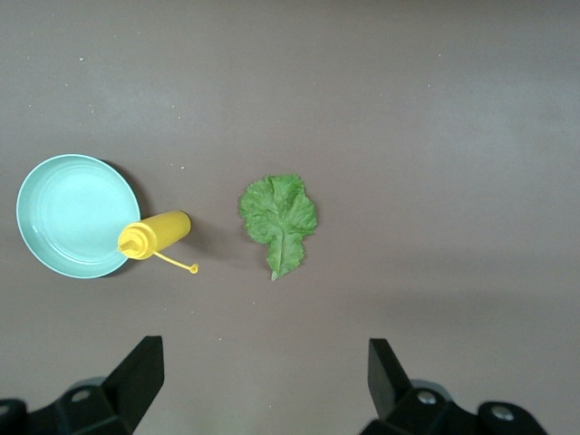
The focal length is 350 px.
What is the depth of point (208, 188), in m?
0.559
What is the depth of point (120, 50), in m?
0.531
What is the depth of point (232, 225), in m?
0.567
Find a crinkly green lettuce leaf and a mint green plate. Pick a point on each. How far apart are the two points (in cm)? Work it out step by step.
Crinkly green lettuce leaf: pixel (279, 219), depth ≈ 54.9 cm
Mint green plate: pixel (64, 213), depth ≈ 56.5 cm
Offset across the image ≈ 35.0 cm
Depth offset = 56.5 - 54.9 = 1.6 cm
Total distance = √(offset across the image² + depth offset²) = √(35.0² + 1.6²) = 35.0 cm
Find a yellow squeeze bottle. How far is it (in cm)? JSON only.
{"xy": [156, 234], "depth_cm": 44.7}
